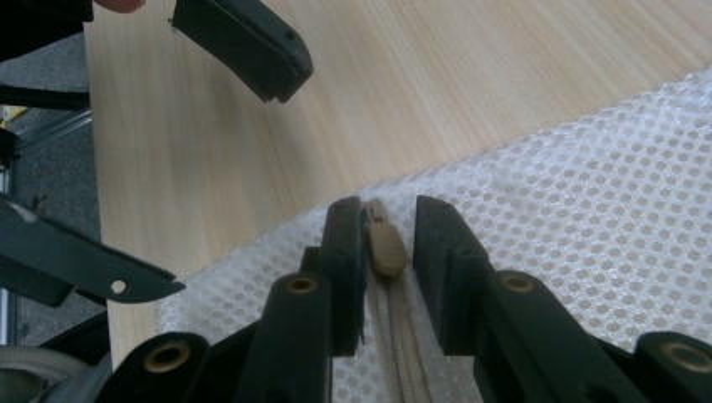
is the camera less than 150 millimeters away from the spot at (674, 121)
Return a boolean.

True

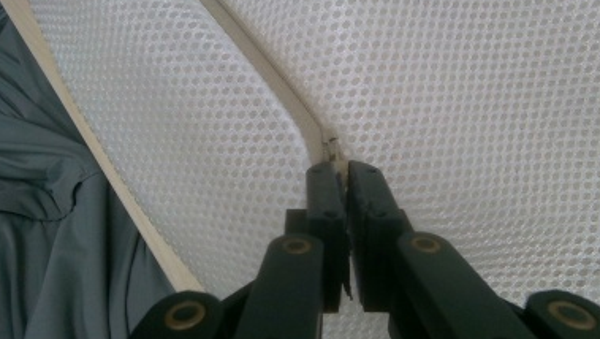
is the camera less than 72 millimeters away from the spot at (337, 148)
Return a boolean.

False

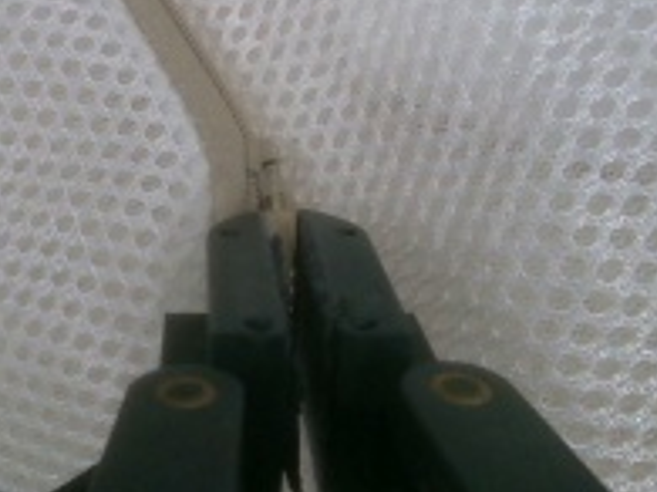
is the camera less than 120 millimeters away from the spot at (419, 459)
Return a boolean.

True

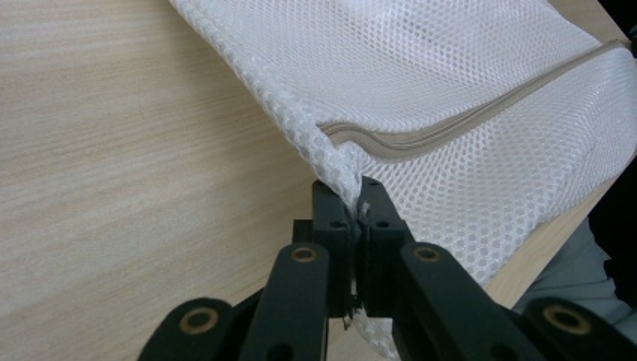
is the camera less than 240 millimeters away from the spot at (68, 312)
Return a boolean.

True

